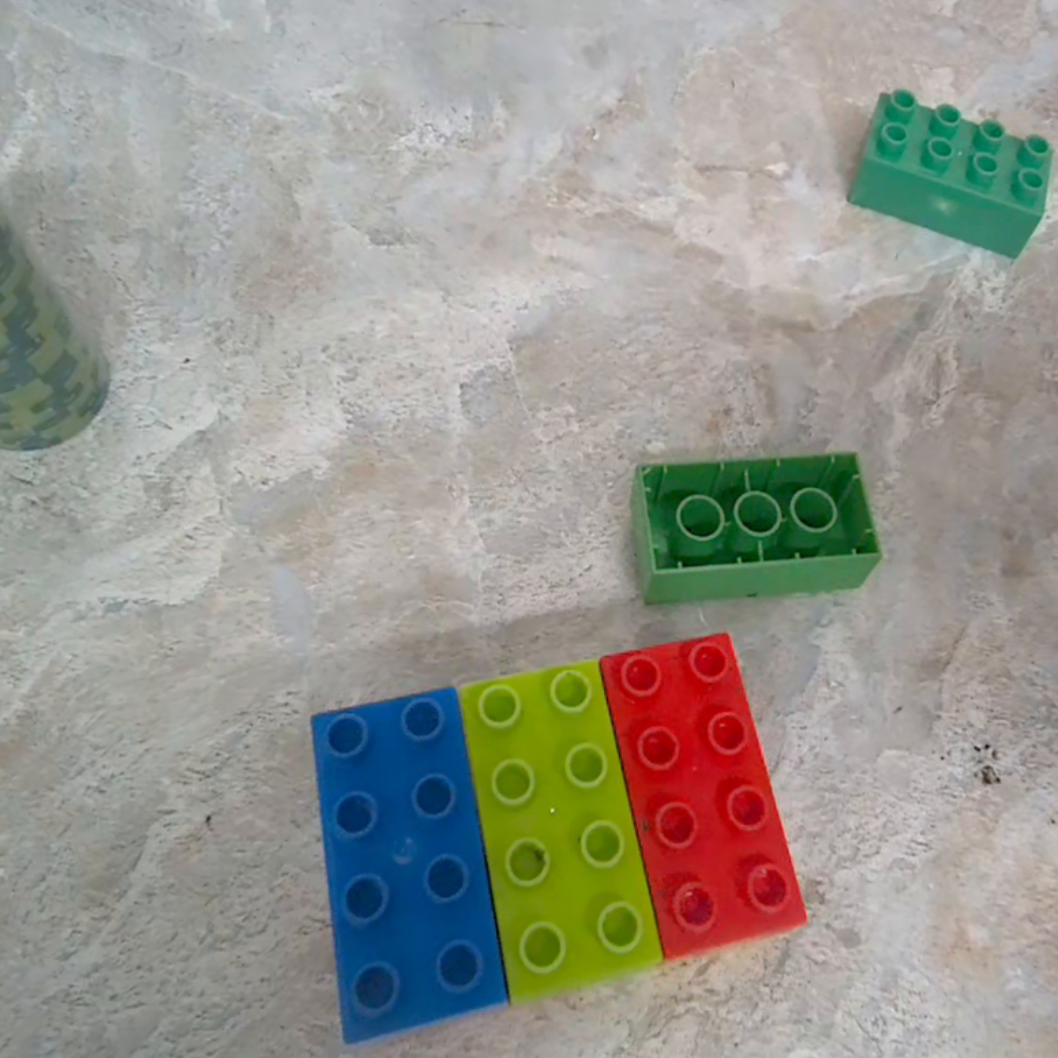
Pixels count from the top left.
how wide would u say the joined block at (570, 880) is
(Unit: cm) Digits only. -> 3.1
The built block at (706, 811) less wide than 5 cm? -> Yes.
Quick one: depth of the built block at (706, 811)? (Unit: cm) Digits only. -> 19.6
